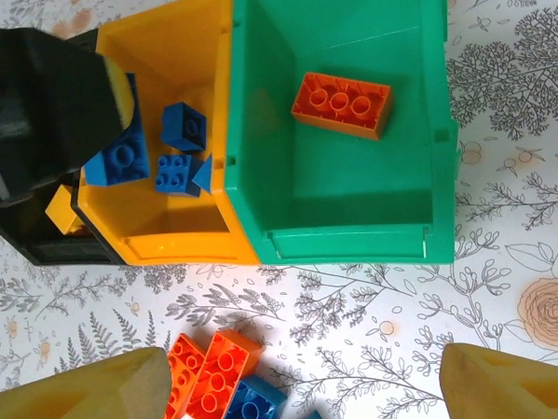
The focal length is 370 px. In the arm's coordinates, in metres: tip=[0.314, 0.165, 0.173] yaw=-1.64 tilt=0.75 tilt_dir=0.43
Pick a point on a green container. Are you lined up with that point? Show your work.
Green container: pixel (345, 245)
Where the gripper would land if it went straight down: (401, 323)
Error right in the picture ~ -0.022 m
Error up in the picture ~ 0.047 m
Picture right, in the arm's axes = (cos(yaw), sin(yaw)) = (cos(-1.64), sin(-1.64)) = (-0.069, -0.998)
Picture up, in the arm's axes = (-sin(yaw), cos(yaw)) = (0.998, -0.069)
Move = error right * picture right + error up * picture up = -0.022 * (-0.069, -0.998) + 0.047 * (0.998, -0.069) = (0.048, 0.019) m
New position = tip + move = (0.314, 0.165) + (0.048, 0.019) = (0.362, 0.184) m
Length of the move = sqrt(0.048**2 + 0.019**2) = 0.052 m
Lined up (within 0.02 m)? 0.052 >= 0.02, so no
